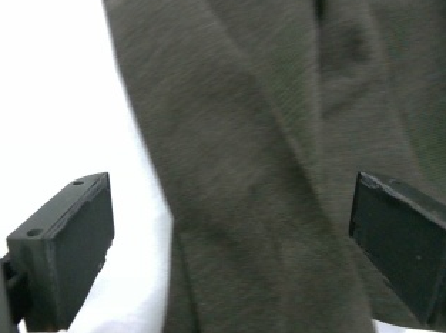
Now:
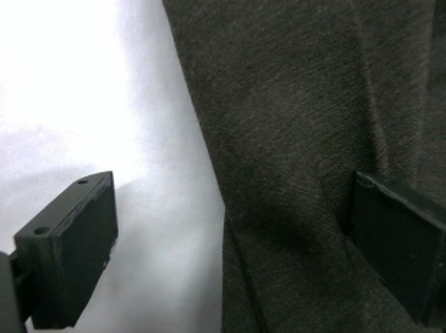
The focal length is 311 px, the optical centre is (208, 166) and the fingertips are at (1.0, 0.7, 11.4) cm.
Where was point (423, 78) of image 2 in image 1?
[319, 110]
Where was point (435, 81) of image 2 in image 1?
[329, 112]
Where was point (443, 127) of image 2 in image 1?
[340, 146]
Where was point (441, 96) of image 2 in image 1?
[337, 123]
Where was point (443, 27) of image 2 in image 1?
[328, 74]
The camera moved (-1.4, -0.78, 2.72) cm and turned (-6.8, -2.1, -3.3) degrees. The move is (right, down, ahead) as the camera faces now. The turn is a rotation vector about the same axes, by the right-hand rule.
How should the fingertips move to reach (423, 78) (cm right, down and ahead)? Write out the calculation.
In image 1: (319, 110)
Lens distortion: small
Corrected for the turn = (319, 110) rotated by (6.8, 2.1, 3.3) degrees = (340, 77)
Shift in x = 340 - 423 = -83 px
Pixels from centre = 340 - 208 = 132 px
Depth = (focal length × move right - pixels from centre × move ahead) / shift = (311 × (-1.4) - 132 × 2.72) / (-83) = (-435.4 - 359.04) / (-83) = -794.44 / (-83) = 9.6 cm
Right of the camera = (x - centre x) × depth / focal length = (423 - 208) × 9.6 / 311 = 6.6 cm
Down from the camera = (y - centre y) × depth / focal length = (78 - 166) × 9.6 / 311 = -2.7 cm
Offset = (right, down, depth) - fingertips = (6.6, -2.7, 9.6) - (1.0, 0.7, 11.4) = (5.6, -3.4, -1.8) cm
Between the fingers? no
